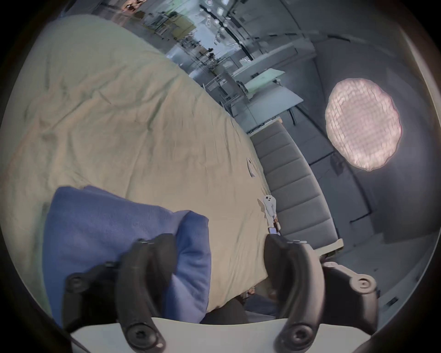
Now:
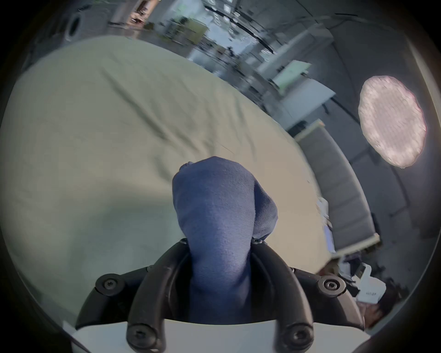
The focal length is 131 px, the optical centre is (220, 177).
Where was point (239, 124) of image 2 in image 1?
[153, 86]
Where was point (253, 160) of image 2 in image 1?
[144, 115]
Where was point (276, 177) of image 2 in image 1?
[181, 144]
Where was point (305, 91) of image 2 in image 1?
[274, 97]
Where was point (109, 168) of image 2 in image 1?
out of view
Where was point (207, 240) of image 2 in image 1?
moved
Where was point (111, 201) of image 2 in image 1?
out of view
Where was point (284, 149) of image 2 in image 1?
[221, 132]
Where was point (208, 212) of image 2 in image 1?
moved
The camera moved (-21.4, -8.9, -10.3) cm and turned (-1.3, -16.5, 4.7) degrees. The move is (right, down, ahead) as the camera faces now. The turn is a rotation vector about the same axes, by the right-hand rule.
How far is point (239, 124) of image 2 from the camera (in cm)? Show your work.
Match in image 1: (153, 86)
Lens distortion: too large to triangulate
Depth by eye ≈ 47.0 cm
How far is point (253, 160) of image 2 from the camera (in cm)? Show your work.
Match in image 1: (144, 115)
Lens distortion: too large to triangulate
Depth by eye ≈ 39.3 cm
